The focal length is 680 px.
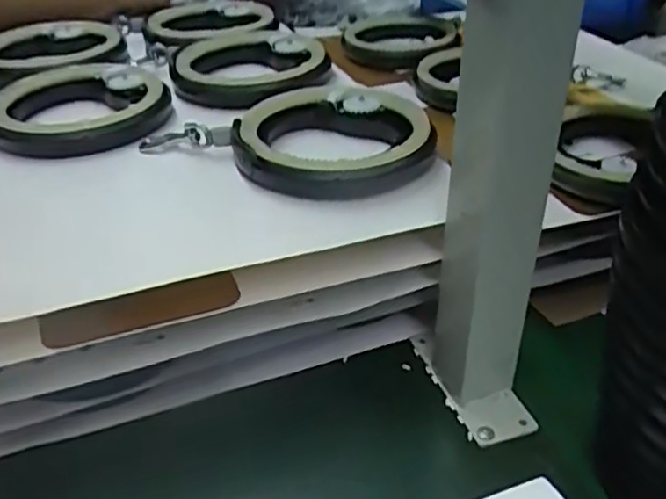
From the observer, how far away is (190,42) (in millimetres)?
581

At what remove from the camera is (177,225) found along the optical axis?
0.531 m

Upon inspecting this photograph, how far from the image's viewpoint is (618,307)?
1.130 feet

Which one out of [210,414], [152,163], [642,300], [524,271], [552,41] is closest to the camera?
[552,41]

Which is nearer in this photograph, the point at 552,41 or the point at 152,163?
the point at 552,41

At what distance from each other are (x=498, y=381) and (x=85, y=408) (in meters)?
0.240

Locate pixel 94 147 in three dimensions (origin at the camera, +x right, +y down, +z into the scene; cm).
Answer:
(-16.1, -6.9, 46.2)

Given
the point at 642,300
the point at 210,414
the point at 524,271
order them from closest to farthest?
the point at 642,300, the point at 524,271, the point at 210,414

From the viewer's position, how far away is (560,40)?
286mm

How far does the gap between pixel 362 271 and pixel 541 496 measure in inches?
6.01

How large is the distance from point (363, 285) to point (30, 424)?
7.92 inches

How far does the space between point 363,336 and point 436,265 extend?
7.6 cm

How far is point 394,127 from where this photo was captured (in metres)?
0.488

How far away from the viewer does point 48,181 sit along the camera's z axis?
474 mm

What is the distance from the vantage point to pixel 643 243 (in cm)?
30.7

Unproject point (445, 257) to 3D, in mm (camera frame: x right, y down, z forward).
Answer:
(65, 5, 393)

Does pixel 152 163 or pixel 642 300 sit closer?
pixel 642 300

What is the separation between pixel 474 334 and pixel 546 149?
11.1cm

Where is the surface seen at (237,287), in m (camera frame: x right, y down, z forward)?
(-0.051, 0.021, 0.369)

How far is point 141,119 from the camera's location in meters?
0.482

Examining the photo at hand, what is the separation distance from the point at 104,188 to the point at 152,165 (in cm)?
4.1

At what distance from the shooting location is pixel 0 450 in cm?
38.6

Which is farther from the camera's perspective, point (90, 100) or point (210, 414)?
point (90, 100)
